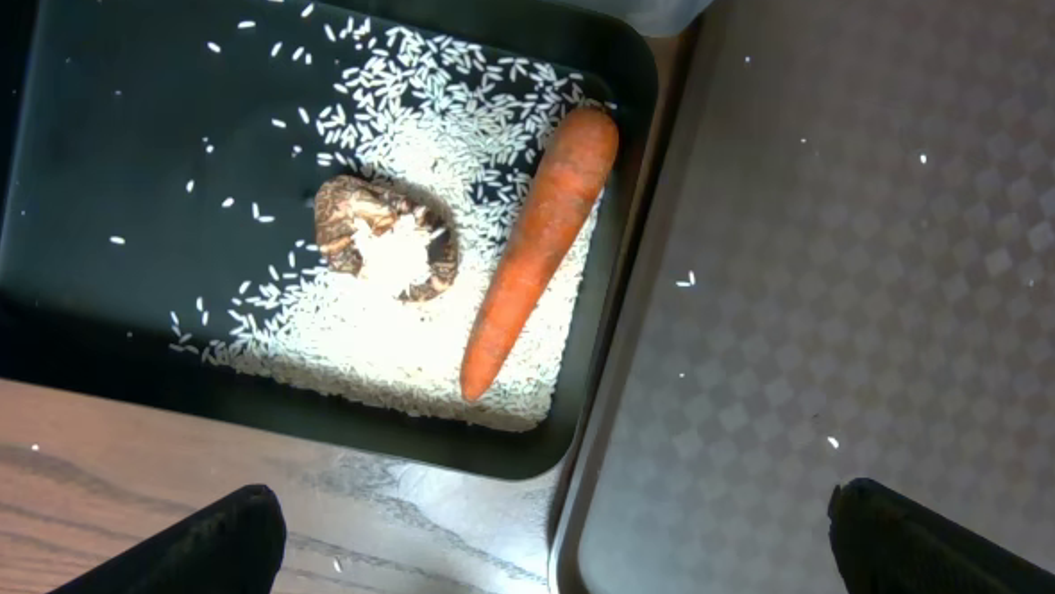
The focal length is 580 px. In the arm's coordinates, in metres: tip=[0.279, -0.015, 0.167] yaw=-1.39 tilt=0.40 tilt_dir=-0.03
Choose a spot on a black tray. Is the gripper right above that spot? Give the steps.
Black tray: pixel (75, 324)
Where the gripper would land: (524, 355)
Gap right in the picture ≈ -0.198 m
Gap up in the picture ≈ 0.014 m
Picture right, in the arm's axes = (cos(yaw), sin(yaw)) = (cos(-1.39), sin(-1.39)) = (0.180, -0.984)
Picture up, in the arm's axes = (-sin(yaw), cos(yaw)) = (0.984, 0.180)
Move = gap right · picture right + gap up · picture up = -0.198 · (0.180, -0.984) + 0.014 · (0.984, 0.180) = (-0.022, 0.197) m
New position = tip + move = (0.279, -0.015) + (-0.022, 0.197) = (0.257, 0.182) m
Distance to move = √((-0.022)² + 0.197²) = 0.198 m
Lined up (within 0.02 m)? 0.198 ≥ 0.02, so no
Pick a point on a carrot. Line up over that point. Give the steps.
Carrot: pixel (580, 154)
Where the gripper would land: (524, 355)
Gap right in the picture ≈ 0.022 m
Gap up in the picture ≈ 0.085 m
Picture right, in the arm's axes = (cos(yaw), sin(yaw)) = (cos(-1.39), sin(-1.39)) = (0.180, -0.984)
Picture up, in the arm's axes = (-sin(yaw), cos(yaw)) = (0.984, 0.180)
Move = gap right · picture right + gap up · picture up = 0.022 · (0.180, -0.984) + 0.085 · (0.984, 0.180) = (0.088, -0.006) m
New position = tip + move = (0.279, -0.015) + (0.088, -0.006) = (0.367, -0.021) m
Distance to move = √(0.088² + (-0.006)²) = 0.088 m
Already lined up (within 0.02 m)? 0.088 ≥ 0.02, so no
